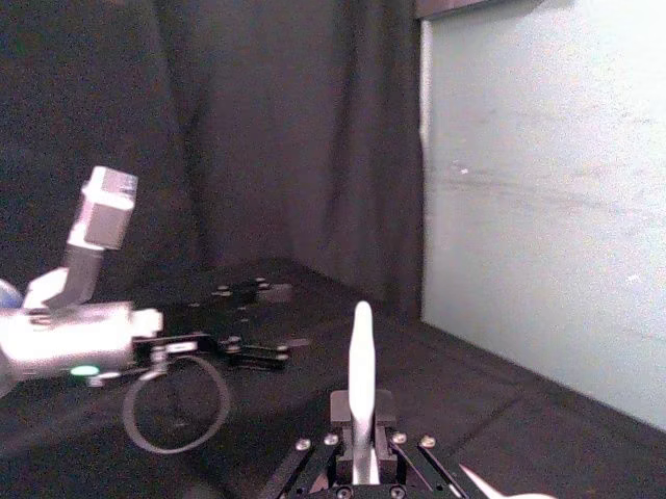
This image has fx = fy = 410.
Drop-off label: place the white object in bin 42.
Estimate depth: the point at column 281, row 259. I need it in centimetres. -> 90.2 cm
Find the distance between the spot seen at column 361, row 359 and the camera. I need it in centimetres. -> 14.7 cm
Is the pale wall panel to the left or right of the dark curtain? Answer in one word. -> Right
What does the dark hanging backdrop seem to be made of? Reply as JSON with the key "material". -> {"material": "fabric"}
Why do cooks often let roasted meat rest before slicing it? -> Resting helps the meat hold on to its juices when it is cut.
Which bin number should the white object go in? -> Bin 42
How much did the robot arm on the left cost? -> I can't tell what the robot arm cost from a photo.
